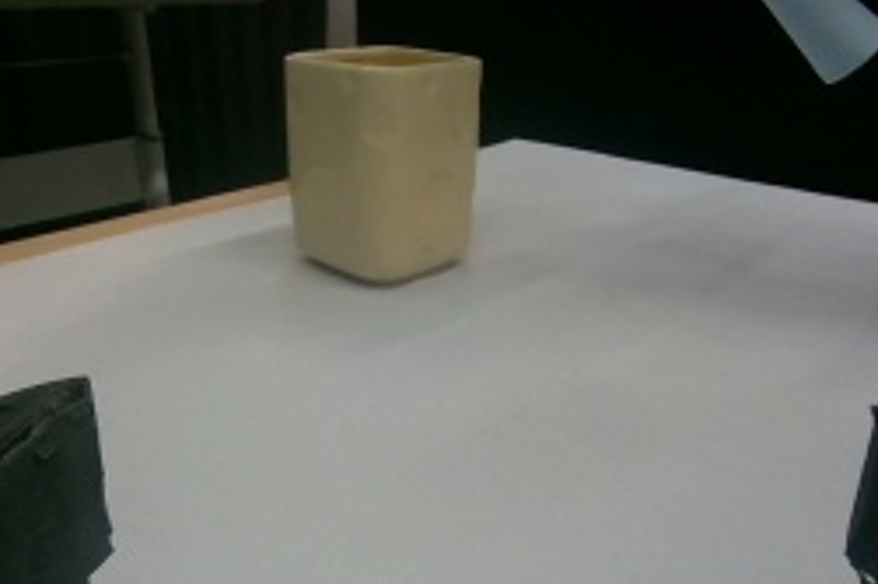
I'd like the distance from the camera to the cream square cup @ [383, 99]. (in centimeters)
35.9 centimeters
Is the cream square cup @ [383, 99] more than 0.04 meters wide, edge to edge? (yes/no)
yes
